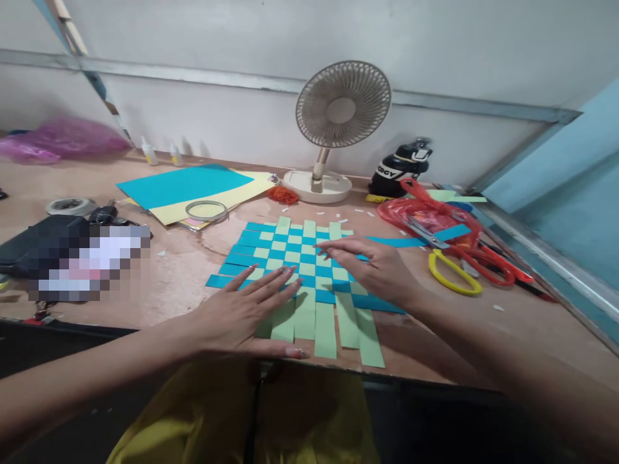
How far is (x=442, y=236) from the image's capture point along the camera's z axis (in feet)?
1.557

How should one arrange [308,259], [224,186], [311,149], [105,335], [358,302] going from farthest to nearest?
[311,149] → [224,186] → [308,259] → [358,302] → [105,335]

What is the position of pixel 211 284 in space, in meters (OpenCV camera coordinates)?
(-0.148, 0.104, 0.287)

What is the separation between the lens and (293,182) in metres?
0.531

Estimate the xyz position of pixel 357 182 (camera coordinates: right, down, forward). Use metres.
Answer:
(0.141, -0.202, 0.652)

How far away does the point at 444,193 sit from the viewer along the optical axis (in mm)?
511

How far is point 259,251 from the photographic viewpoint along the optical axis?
1.185 ft

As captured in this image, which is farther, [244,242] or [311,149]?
[311,149]

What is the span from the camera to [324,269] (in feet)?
1.170

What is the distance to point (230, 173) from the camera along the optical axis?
0.565 metres

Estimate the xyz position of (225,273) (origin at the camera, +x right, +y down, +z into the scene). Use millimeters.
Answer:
(-135, 88, 308)

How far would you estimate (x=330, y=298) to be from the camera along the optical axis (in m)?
0.313

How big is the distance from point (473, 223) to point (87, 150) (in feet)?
3.620

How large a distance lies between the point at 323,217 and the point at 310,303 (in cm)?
25.6

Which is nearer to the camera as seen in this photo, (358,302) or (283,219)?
(358,302)

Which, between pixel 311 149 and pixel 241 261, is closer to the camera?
pixel 241 261

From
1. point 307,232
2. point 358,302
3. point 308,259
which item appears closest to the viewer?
point 358,302

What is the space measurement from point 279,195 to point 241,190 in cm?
10.0

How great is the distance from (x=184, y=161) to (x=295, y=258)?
1.928 ft

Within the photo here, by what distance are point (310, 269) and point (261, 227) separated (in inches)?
6.13

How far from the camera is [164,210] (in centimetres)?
37.9

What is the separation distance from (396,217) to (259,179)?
37.1 centimetres

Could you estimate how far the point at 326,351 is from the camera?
0.833 ft
